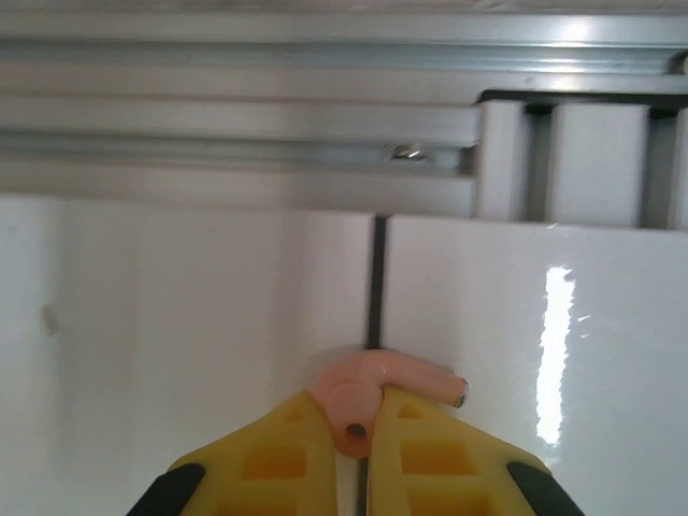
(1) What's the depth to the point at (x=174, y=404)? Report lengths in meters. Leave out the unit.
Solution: 0.101
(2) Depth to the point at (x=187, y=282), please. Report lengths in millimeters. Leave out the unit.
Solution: 100
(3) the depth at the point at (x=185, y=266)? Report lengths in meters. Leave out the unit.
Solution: 0.100
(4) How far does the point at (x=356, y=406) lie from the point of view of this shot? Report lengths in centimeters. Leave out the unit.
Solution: 8.2
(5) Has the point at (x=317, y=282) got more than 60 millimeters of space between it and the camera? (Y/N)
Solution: Y
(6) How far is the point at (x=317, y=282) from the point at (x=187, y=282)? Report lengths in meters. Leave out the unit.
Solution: 0.031
